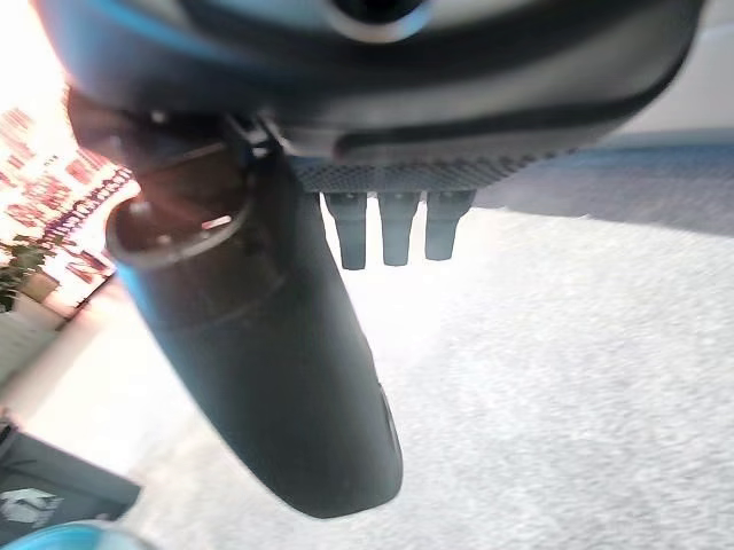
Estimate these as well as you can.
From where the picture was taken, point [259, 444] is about 6.7 cm away.
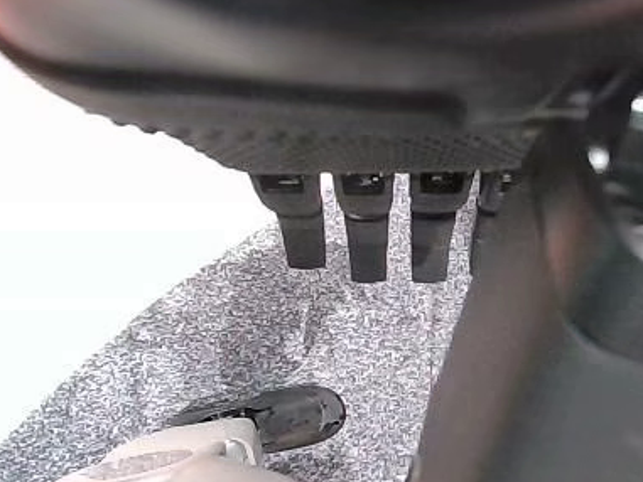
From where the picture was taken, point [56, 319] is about 58.2 cm away.
